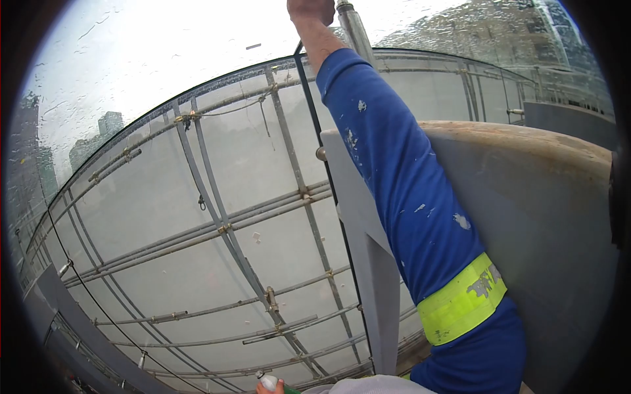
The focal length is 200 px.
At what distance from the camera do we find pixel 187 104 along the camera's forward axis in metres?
1.221

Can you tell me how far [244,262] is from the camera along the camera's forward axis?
5.096 ft

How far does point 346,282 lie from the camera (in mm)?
2036

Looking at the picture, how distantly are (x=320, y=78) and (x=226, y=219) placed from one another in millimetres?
1495

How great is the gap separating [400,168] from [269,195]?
1.592 meters

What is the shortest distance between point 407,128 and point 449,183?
0.066 metres

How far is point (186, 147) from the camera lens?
1.299 meters

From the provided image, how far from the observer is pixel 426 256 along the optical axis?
0.142 m

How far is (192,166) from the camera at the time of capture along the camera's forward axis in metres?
1.357

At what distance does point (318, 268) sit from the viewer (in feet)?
6.876

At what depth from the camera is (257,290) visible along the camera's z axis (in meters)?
1.690

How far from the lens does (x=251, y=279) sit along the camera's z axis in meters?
1.612

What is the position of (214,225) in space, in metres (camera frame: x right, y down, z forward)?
(-0.818, 0.225, 1.468)

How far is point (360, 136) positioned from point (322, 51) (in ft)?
0.406

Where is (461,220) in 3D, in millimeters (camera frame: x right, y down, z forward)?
(127, 20, 143)

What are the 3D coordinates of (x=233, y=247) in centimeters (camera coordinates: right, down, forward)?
(-67.2, 40.8, 150.9)
